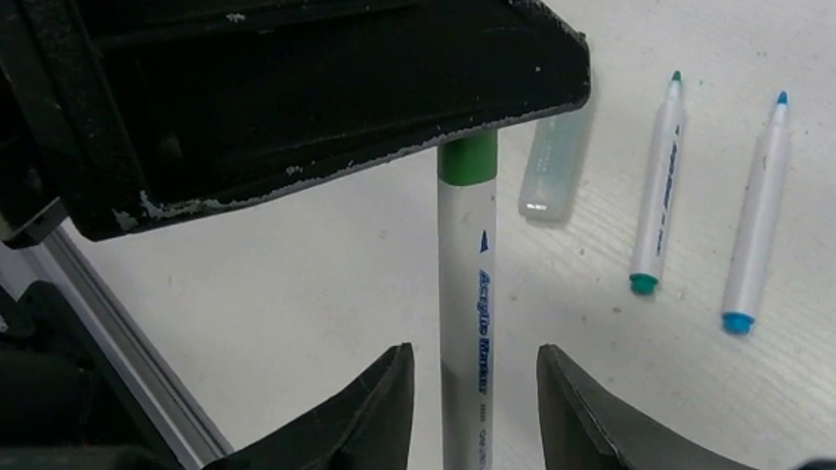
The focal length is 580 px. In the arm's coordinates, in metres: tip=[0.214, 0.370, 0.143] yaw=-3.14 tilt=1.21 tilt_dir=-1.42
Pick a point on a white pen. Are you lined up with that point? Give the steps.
White pen: pixel (773, 150)
Where the gripper would land if it went straight down: (473, 339)
Error right in the image ≈ 0.093 m
Error up in the image ≈ 0.100 m
Image right, in the arm's axes = (cos(yaw), sin(yaw)) = (cos(-3.14), sin(-3.14)) = (-1.000, -0.002)
Image up, in the arm's axes = (-sin(yaw), cos(yaw)) = (0.002, -1.000)
Move = error right × image right + error up × image up = 0.093 × (-1.000, -0.002) + 0.100 × (0.002, -1.000) = (-0.093, -0.100) m
Target = tip + move = (0.214, 0.370) + (-0.093, -0.100) = (0.121, 0.270) m
Distance to move = √((-0.093)² + (-0.100)²) = 0.137 m
Lined up (within 0.02 m)? 0.137 ≥ 0.02, so no
